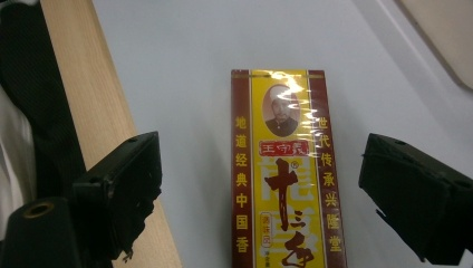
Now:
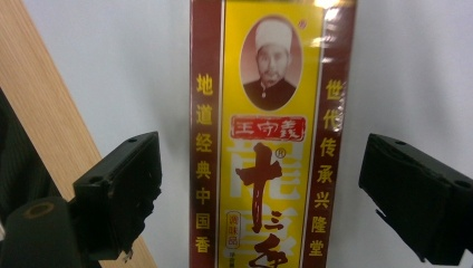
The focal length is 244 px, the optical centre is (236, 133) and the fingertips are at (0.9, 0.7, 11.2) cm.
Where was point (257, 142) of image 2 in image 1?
[278, 157]
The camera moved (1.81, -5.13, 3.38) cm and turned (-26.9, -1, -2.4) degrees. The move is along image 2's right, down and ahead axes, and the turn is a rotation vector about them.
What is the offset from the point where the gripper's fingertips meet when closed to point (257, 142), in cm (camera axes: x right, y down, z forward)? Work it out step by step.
In image 1: (278, 157)
Lens distortion: small
With the camera's turn undone = (278, 157) rotated by (26.9, 1, 2.4) degrees = (287, 40)
Parallax in y = 40 - 142 = -102 px
Pixels from centre = 40 - 133 = -93 px
Depth = (focal length × move down - pixels from centre × move ahead) / parallax = (244 × (-5.13) - (-93) × 3.38) / (-102) = (-1251.72 - (-314.34)) / (-102) = -937.38 / (-102) = 9.2 cm
Right of the camera = (x - centre x) × depth / focal length = (257 - 236) × 9.2 / 244 = 0.8 cm
Down from the camera = (y - centre y) × depth / focal length = (142 - 133) × 9.2 / 244 = 0.3 cm
From the fingertips = (right, down, depth) - fingertips = (0.8, 0.3, 9.2) - (0.9, 0.7, 11.2) = (-0.1, -0.4, -2.0) cm
If I closed now, would that point be between the fingertips? yes
